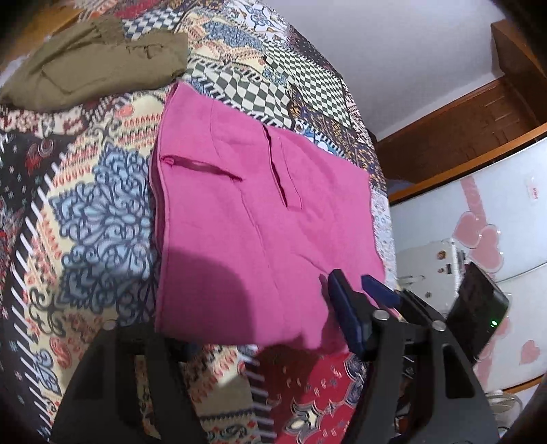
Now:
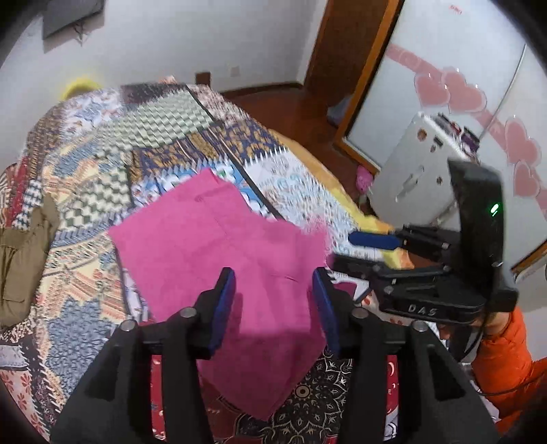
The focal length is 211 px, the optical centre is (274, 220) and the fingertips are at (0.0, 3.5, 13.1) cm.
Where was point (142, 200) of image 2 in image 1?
[299, 138]
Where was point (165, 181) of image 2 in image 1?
[319, 141]
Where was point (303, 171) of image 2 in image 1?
[388, 221]
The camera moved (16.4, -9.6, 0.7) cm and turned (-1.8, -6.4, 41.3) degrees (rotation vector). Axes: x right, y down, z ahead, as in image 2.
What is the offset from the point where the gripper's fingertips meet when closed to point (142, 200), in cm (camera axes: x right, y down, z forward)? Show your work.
Match in image 1: (299, 138)
Lens distortion: too large to triangulate
Estimated depth ≈ 25.7 cm
Right of the camera ≈ -18.8 cm
Down from the camera ≈ -2.8 cm
Offset = (right, down, depth) − fingertips = (-18.8, -2.8, 25.7) − (0.0, 3.5, 13.1) = (-18.8, -6.3, 12.6) cm
Between the fingers? no
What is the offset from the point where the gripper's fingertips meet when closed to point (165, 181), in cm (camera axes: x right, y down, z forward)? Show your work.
Match in image 1: (319, 141)
Lens distortion: too large to triangulate
Estimated depth ≈ 28.2 cm
Right of the camera ≈ -16.2 cm
Down from the camera ≈ -5.8 cm
Offset = (right, down, depth) − fingertips = (-16.2, -5.8, 28.2) − (0.0, 3.5, 13.1) = (-16.2, -9.3, 15.1) cm
Between the fingers? no
